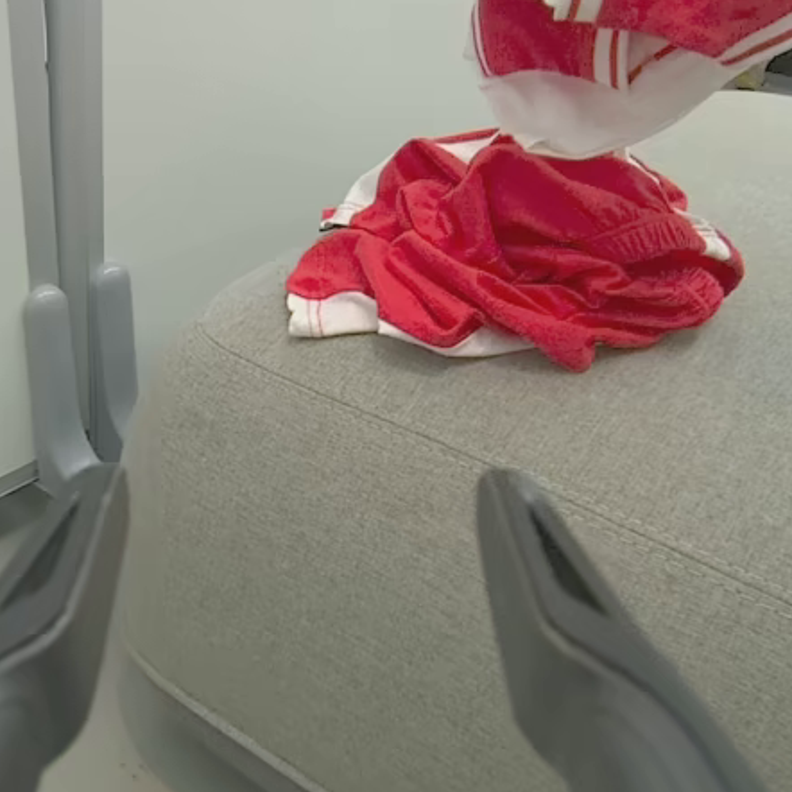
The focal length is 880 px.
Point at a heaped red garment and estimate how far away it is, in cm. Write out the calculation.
Location: (550, 249)
Endpoints: (341, 227), (739, 278)
Span in the image = √((739 − 341)² + (278 − 227)²) = 401 px
Actual span ≈ 20.0 cm
Depth = focal length × actual span / span in the image = 880 × 20.0 / 401 = 43.9 cm
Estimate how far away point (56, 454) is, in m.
0.76
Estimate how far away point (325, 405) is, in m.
0.41
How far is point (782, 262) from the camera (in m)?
0.50
